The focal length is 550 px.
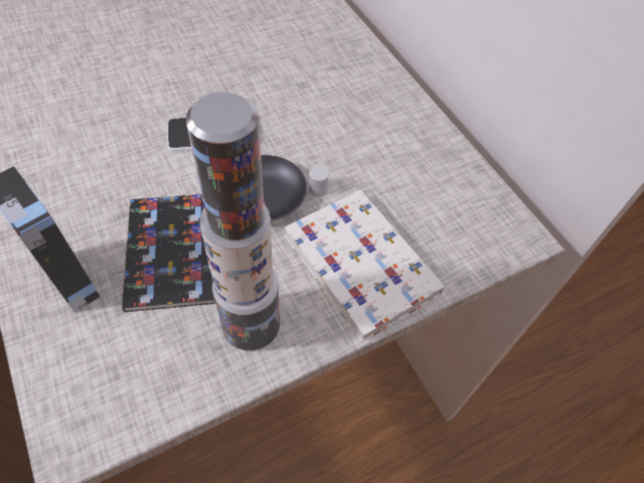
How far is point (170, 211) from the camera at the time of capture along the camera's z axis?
31.14 inches

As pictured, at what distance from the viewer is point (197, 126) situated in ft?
1.307

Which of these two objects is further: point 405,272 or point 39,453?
point 405,272

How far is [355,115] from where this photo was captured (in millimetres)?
935

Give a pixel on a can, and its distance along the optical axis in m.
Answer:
[228, 163], 0.415 m

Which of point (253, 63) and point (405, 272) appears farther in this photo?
point (253, 63)

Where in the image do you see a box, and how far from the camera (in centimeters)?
(44,239), 59.1 centimeters

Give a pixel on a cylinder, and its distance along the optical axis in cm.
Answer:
[318,181], 80.3 cm

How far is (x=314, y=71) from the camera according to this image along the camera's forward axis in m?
0.991

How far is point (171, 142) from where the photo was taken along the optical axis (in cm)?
87.0

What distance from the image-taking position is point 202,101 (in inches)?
16.26

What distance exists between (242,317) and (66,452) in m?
0.248

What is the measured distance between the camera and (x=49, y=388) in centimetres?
65.4

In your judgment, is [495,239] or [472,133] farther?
[472,133]

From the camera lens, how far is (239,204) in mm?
459

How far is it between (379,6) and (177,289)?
0.707 metres

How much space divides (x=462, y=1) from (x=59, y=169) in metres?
0.675

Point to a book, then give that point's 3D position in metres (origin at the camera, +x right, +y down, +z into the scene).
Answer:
(362, 264), at (0.055, 0.030, 0.742)

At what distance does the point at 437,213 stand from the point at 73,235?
1.720 feet

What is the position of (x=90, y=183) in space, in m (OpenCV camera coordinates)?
(-0.348, -0.087, 0.827)

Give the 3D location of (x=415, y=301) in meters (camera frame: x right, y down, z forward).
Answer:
(0.120, 0.077, 0.714)
